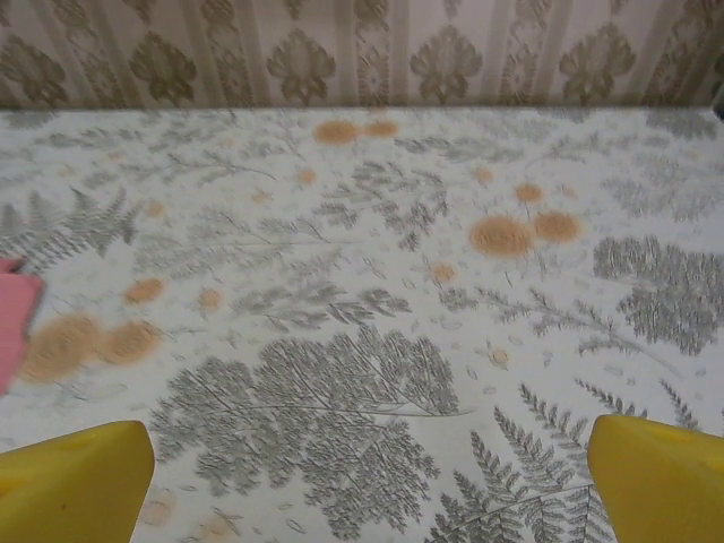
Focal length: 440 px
Operator: Estimate the camera's range to the surface at x=369, y=270.
Robot: 28.5 cm
Operator: I want to know how far the surface at x=177, y=268 is from the camera.
Robot: 29.2 cm
Operator: Order the surface at x=617, y=105 and the surface at x=381, y=440 by distance to the camera: which is closest?
Robot: The surface at x=381, y=440
Operator: If you measured from the camera, would the surface at x=609, y=187 or the surface at x=151, y=129 be closer?
Robot: The surface at x=609, y=187
Operator: How far from the surface at x=177, y=268 is the surface at x=665, y=274?
Robot: 31.4 cm
